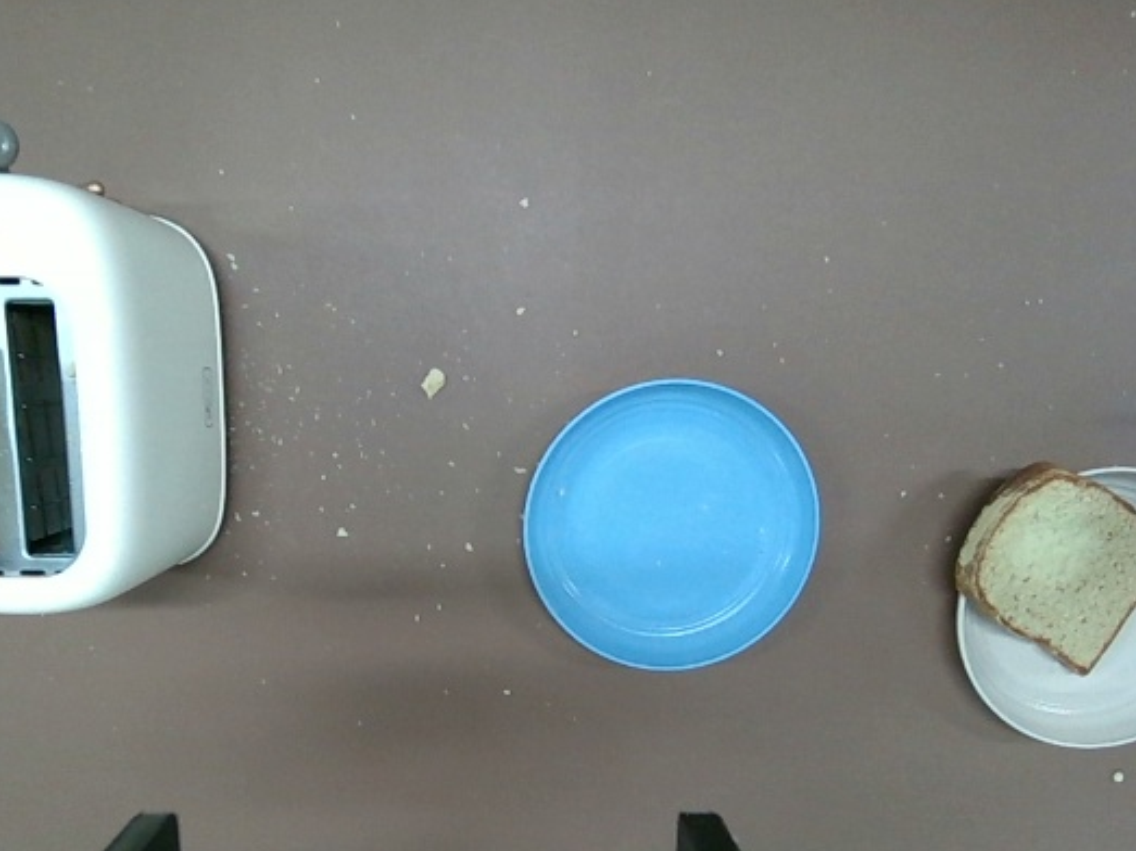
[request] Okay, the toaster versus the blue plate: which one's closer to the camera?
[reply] the toaster
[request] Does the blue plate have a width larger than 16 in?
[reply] no
